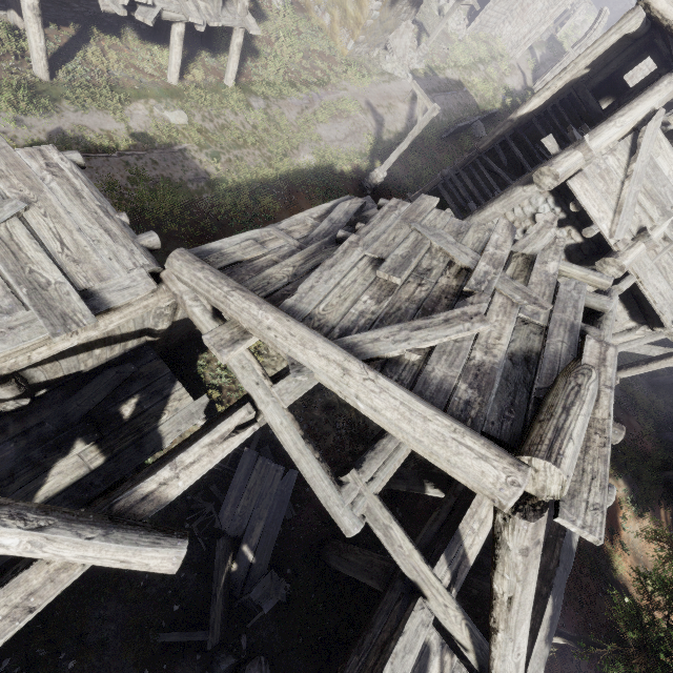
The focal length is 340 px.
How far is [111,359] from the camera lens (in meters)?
6.71

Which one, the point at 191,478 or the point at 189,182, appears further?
the point at 189,182

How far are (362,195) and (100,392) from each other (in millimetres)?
14620

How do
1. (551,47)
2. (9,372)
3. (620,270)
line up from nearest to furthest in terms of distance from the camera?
(9,372) < (620,270) < (551,47)

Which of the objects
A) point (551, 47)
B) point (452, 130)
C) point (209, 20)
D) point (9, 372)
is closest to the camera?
point (9, 372)

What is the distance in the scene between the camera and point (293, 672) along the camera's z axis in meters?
7.18

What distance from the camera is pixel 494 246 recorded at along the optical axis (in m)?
5.58

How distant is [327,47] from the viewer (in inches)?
782

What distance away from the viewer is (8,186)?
454 cm

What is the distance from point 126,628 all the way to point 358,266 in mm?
8194

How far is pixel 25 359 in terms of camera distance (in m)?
4.20

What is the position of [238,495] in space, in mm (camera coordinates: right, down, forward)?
(-2335, 3784, 7992)

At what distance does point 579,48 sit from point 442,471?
42634 millimetres

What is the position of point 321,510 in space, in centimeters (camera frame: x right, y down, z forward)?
(-41, 470, 908)

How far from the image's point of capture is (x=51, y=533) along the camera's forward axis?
10.5ft

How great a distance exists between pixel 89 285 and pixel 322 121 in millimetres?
16671

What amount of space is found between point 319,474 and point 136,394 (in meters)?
4.31

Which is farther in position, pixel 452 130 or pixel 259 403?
pixel 452 130

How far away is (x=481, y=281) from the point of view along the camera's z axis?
16.1ft

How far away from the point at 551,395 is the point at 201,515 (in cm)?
735

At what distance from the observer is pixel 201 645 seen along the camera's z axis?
6855mm

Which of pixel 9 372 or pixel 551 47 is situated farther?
pixel 551 47

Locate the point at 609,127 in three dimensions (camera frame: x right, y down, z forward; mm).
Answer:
(6358, -4863, 7840)
